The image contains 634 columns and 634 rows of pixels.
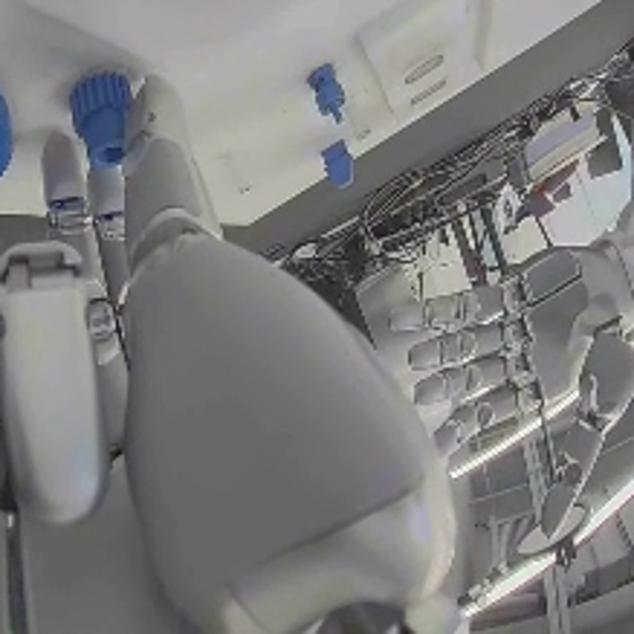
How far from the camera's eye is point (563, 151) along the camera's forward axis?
28.46 inches

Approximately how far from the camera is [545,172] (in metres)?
0.777

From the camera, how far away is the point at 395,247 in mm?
664

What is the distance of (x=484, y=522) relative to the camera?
3.931m

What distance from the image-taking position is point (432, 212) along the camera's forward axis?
62.4 centimetres

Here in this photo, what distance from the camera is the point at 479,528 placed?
12.741 ft
